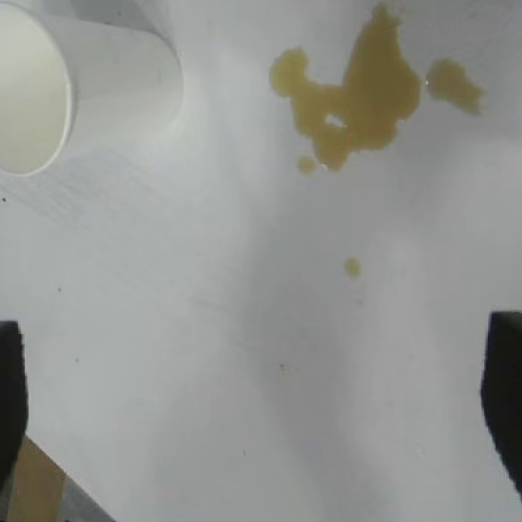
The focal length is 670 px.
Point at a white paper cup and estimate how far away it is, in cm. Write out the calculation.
Pixel: (50, 88)
Opposite edges: (49, 164), (79, 21)
Size in pixels = sqrt((79 - 49)**2 + (164 - 21)**2) = 146 px
Real size ~ 6.1 cm
Depth = focal length * real size / size in pixels = 670 * 6.1 / 146 = 28.0 cm
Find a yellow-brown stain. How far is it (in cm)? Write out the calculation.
Pixel: (351, 116)
Opposite edges: (294, 120), (406, 62)
Size in pixels = sqrt((406 - 294)**2 + (120 - 62)**2) = 126 px
Real size ~ 5.4 cm
Depth = focal length * real size / size in pixels = 670 * 5.4 / 126 = 28.7 cm
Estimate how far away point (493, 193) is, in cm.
24.6
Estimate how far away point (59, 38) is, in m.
0.255
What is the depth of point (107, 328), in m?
0.379
